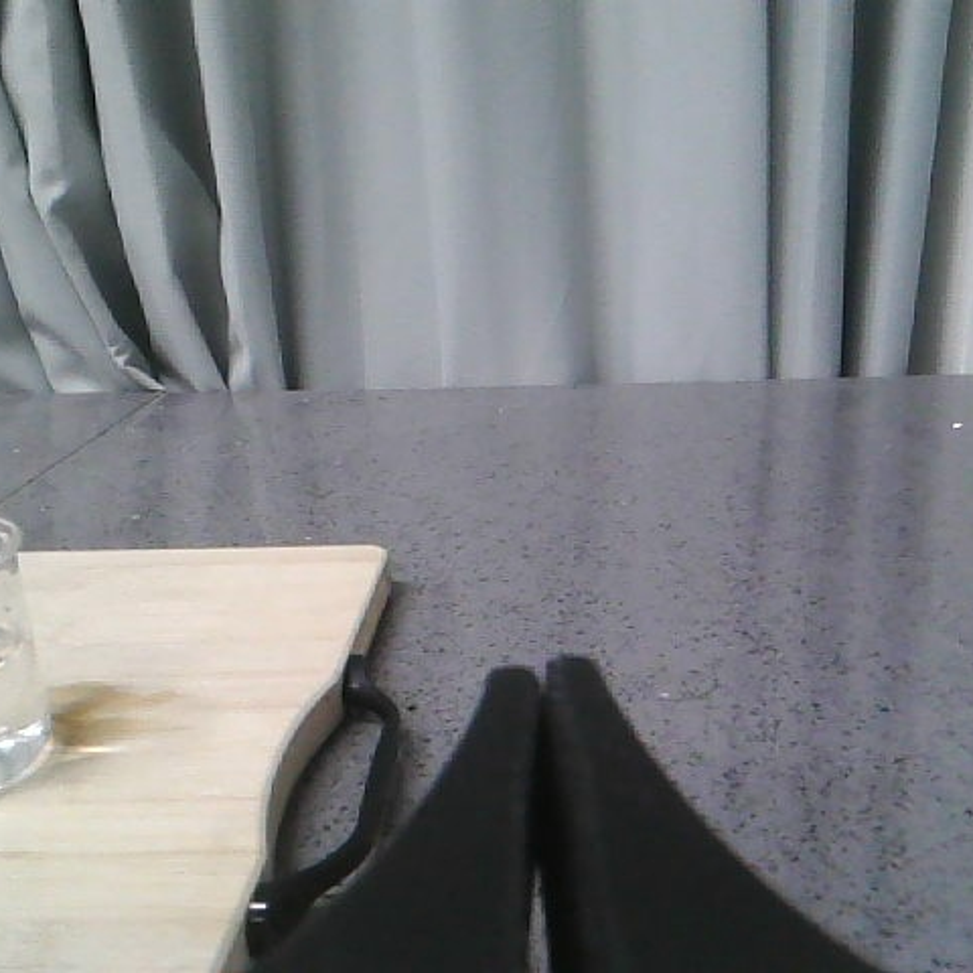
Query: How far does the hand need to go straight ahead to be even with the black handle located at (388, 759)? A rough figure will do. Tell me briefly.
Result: Still 5in.
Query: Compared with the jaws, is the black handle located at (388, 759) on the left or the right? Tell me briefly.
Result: That's left.
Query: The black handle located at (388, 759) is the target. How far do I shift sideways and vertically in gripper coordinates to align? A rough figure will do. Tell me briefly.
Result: Move the gripper 2in left and 4in down.
